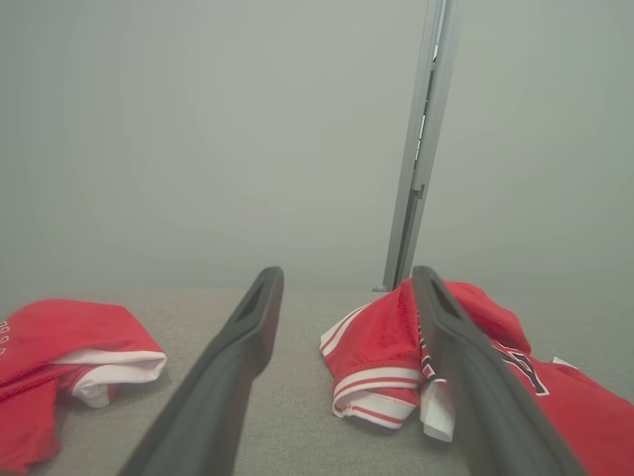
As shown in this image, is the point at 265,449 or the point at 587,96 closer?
the point at 265,449

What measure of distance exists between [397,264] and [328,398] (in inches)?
21.60

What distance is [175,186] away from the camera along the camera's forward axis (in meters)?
0.696

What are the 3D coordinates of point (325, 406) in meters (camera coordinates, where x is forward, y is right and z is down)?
(0.284, 0.007, 0.144)

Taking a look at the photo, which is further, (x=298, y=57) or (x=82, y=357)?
(x=298, y=57)

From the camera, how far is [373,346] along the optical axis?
0.293 metres

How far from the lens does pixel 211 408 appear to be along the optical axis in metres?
0.064

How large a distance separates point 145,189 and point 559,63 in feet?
3.003

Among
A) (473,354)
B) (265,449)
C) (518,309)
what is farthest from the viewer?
(518,309)

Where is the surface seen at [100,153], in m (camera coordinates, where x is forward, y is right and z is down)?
(0.663, -0.420, -0.165)

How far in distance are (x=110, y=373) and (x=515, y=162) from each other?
2.667ft

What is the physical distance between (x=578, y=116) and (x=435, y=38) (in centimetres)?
38.4

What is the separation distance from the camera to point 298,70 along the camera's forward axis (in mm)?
628

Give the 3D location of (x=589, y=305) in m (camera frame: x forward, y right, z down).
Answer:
(0.519, 0.471, 0.118)

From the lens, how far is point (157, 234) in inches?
28.75

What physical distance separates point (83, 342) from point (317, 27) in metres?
0.610

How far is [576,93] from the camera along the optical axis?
65.8 cm

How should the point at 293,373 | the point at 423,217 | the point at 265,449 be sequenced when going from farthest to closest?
the point at 423,217 > the point at 293,373 > the point at 265,449

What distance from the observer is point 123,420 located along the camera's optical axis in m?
0.267

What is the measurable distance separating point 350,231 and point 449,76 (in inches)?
15.49

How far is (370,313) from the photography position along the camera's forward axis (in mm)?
322

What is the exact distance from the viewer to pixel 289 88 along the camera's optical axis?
64.0 centimetres

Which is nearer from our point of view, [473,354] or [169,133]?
[473,354]
